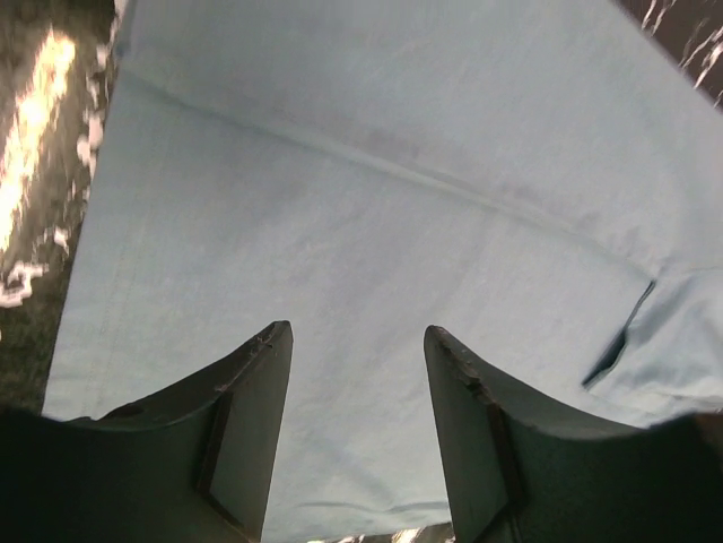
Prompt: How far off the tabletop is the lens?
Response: 20 cm

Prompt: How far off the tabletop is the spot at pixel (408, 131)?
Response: 0 cm

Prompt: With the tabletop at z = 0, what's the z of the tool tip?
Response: 8 cm

